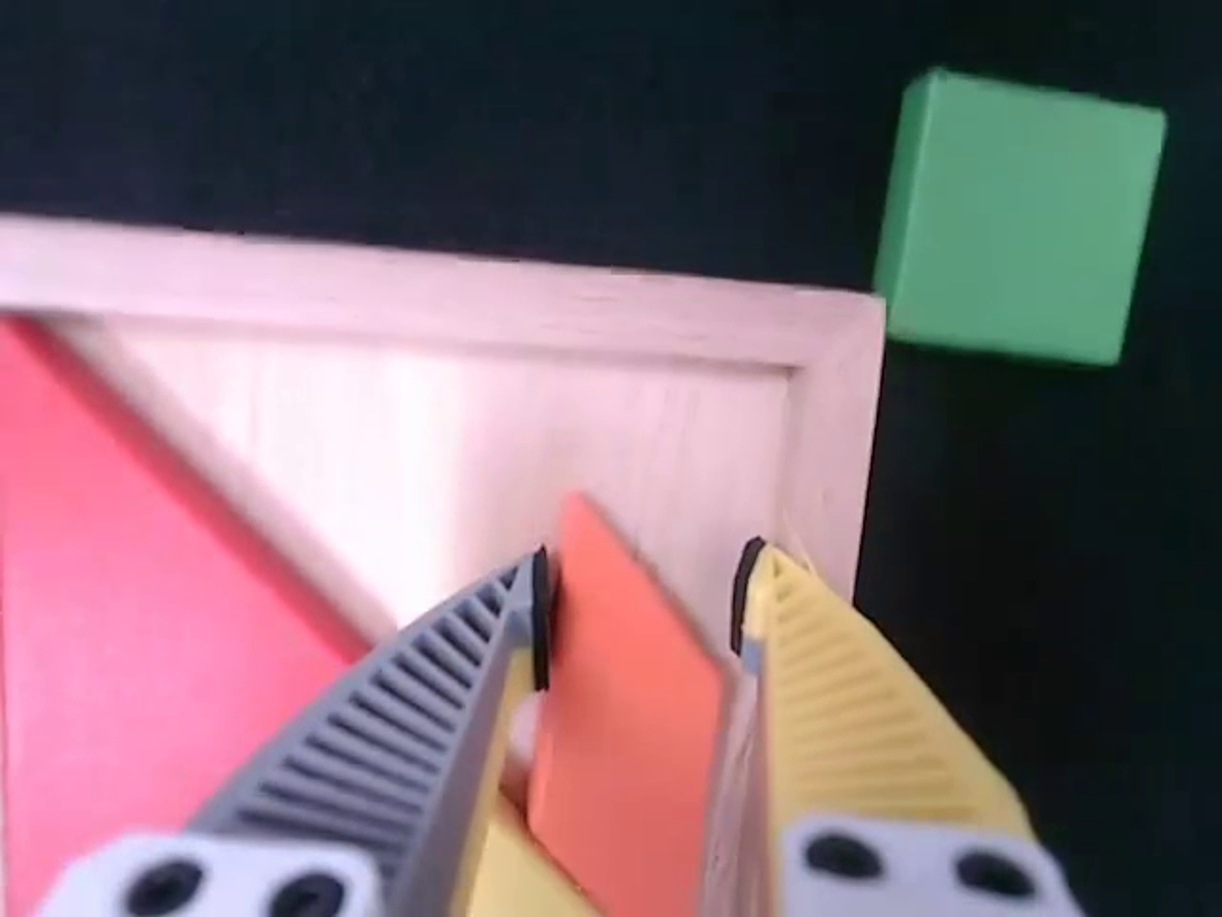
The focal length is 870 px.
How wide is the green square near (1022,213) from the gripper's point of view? 3.6 cm
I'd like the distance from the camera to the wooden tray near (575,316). About 12.3 cm from the camera.
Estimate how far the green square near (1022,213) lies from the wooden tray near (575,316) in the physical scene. It comes to 6.3 cm.
